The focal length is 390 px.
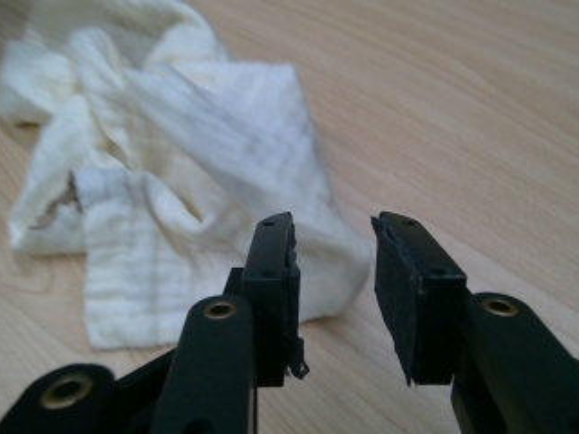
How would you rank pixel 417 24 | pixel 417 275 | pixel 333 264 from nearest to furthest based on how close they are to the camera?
pixel 417 275 → pixel 333 264 → pixel 417 24

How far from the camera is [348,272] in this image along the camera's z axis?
122mm

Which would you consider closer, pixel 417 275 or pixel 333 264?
pixel 417 275

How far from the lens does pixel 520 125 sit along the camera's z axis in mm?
196

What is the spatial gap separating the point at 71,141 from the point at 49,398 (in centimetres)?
15.0

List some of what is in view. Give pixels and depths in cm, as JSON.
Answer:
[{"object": "cloth", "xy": [190, 136], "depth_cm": 12.8}]

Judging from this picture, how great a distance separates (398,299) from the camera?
79mm

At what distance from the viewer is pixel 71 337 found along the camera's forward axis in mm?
152

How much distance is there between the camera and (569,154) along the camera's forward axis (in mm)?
184

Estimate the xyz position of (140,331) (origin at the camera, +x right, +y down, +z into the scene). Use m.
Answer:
(-0.055, 0.042, 0.146)

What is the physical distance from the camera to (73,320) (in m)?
0.155

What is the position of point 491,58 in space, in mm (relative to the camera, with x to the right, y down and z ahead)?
(119, -93, 226)

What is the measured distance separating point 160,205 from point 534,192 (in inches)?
6.44

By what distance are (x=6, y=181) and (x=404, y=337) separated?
0.208 meters

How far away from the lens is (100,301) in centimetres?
15.4

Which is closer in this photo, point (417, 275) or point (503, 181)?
point (417, 275)

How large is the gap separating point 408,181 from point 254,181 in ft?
0.295

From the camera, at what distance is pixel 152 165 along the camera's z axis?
6.65 inches
